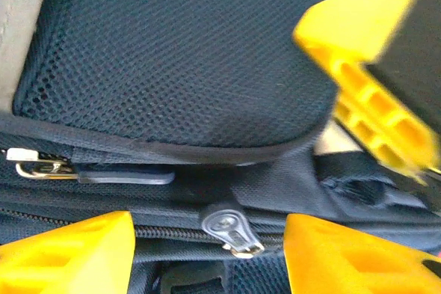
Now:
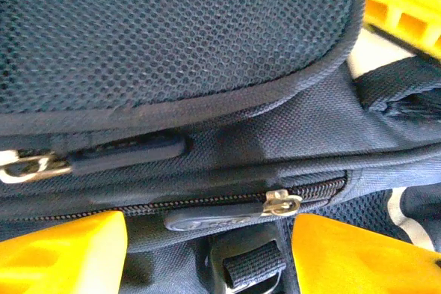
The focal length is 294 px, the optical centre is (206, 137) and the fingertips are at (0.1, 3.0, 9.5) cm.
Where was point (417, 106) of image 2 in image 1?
[357, 190]
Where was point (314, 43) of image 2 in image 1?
[292, 126]
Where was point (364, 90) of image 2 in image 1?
[321, 166]
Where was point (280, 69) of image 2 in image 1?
[263, 140]
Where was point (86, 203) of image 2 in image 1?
[70, 206]
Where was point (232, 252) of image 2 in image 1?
[181, 281]
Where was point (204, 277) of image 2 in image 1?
out of view
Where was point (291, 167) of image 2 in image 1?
[254, 215]
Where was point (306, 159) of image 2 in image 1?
[267, 212]
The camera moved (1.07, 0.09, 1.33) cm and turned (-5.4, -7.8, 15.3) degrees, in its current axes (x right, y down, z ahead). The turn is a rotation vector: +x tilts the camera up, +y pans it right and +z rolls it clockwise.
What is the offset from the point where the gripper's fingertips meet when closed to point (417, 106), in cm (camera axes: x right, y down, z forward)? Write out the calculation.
Same point in image 1: (357, 190)
Lens distortion: small
Without the rotation = (357, 190) rotated by (5.4, 7.8, -15.3) degrees = (416, 115)
Shift in y = 115 - 106 = 9 px, too small to triangulate
Depth by eye ≈ 9.8 cm
Right of the camera = (x - centre x) × depth / focal length = (417 - 206) × 9.8 / 294 = 7.0 cm
Down from the camera = (y - centre y) × depth / focal length = (106 - 137) × 9.8 / 294 = -1.0 cm
Offset = (right, down, depth) - fingertips = (7.0, -1.0, 9.8) - (0.1, 3.0, 9.5) = (6.9, -4.0, 0.3) cm
If I closed now, would that point be between the fingertips? no
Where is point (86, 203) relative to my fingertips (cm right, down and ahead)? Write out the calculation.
Same point in image 1: (70, 206)
Lens distortion: small
Without the rotation = (70, 206) rotated by (5.4, 7.8, -15.3) degrees = (135, 201)
Shift in x = 135 - 86 = 49 px
Pixels from centre = 135 - 206 = -71 px
Depth = (focal length × move right - pixels from centre × move ahead) / shift = (294 × 1.07 - (-71) × 1.33) / 49 = (314.58 - (-94.43)) / 49 = 409.01 / 49 = 8.3 cm
Right of the camera = (x - centre x) × depth / focal length = (86 - 206) × 8.3 / 294 = -3.4 cm
Down from the camera = (y - centre y) × depth / focal length = (203 - 137) × 8.3 / 294 = 1.9 cm
Offset = (right, down, depth) - fingertips = (-3.4, 1.9, 8.3) - (0.1, 3.0, 9.5) = (-3.5, -1.1, -1.2) cm
If I closed now, would that point be between the fingertips? maybe
